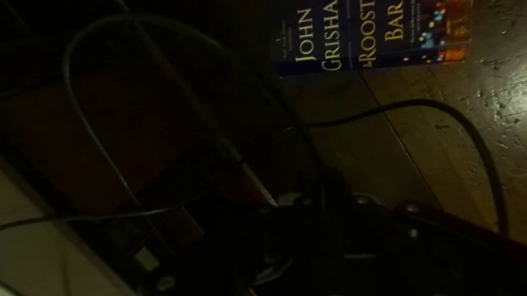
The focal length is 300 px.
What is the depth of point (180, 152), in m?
0.425
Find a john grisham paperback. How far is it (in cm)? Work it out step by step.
Location: (335, 35)
Endpoints: (270, 38), (469, 38)
Apparent size = 469 − 270 = 199 px
True size ≈ 18.9 cm
Distance = focal length × true size ÷ apparent size = 300 × 18.9 ÷ 199 = 28.5 cm
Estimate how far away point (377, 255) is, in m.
0.095
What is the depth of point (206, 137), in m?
0.472
